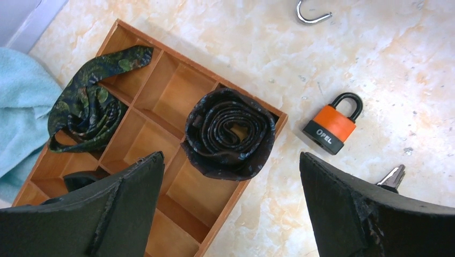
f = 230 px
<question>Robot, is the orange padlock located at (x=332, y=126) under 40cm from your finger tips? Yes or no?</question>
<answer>yes</answer>
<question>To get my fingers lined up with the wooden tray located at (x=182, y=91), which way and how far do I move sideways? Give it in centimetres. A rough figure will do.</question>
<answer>7 to the left</answer>
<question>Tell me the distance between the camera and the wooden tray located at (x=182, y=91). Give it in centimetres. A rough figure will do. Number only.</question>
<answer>33</answer>
